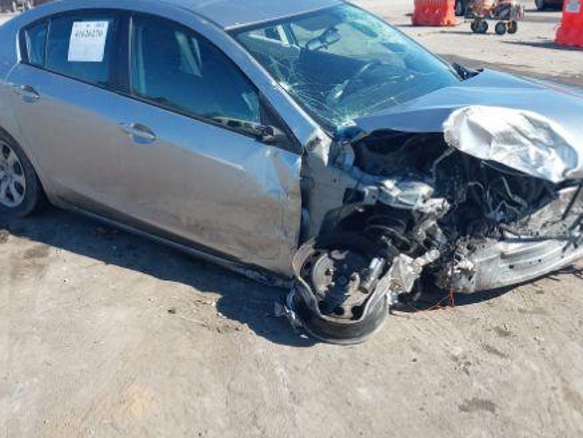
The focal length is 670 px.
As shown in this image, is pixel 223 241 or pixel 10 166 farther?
pixel 10 166

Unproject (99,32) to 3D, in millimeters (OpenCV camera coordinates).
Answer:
(-1216, -1177, 4166)

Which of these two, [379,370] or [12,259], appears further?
[12,259]

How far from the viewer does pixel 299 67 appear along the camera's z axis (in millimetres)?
3786

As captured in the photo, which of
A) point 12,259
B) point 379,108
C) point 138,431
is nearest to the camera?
point 138,431

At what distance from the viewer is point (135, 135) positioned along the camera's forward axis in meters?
3.88

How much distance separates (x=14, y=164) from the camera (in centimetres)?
482

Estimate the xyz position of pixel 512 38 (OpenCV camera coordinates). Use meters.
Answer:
(6.02, -4.92, 18.33)

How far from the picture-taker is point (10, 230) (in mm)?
4876

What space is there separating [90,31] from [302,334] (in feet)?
7.72

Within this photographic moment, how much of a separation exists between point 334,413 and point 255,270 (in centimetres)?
104

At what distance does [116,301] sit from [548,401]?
233 cm

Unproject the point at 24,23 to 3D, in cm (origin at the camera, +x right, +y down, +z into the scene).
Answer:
(-190, -139, 466)

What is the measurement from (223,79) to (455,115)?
127cm

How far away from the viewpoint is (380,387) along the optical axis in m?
3.16

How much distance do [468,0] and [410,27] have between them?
5.01m

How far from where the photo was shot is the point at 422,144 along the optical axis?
3.51 metres

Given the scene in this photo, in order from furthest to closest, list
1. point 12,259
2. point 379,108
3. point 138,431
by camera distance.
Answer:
point 12,259, point 379,108, point 138,431

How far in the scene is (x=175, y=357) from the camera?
3.38m

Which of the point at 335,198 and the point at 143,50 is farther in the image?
the point at 143,50

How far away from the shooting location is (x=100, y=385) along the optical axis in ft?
10.4

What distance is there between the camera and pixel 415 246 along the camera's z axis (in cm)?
336

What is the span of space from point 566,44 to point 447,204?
14557mm
